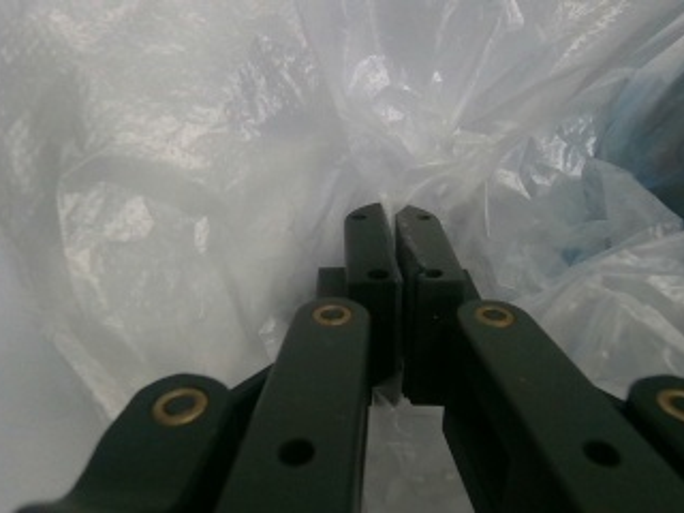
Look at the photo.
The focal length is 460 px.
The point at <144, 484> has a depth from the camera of 4.7 centimetres.
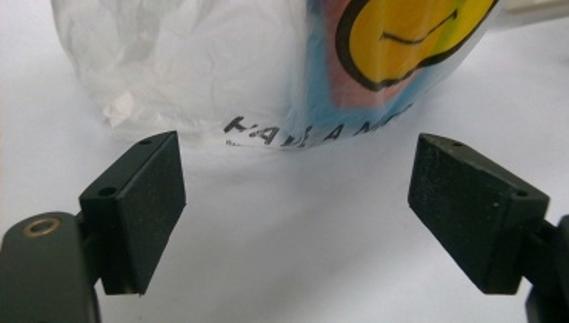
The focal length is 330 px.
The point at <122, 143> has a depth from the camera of 19.9 centimetres.
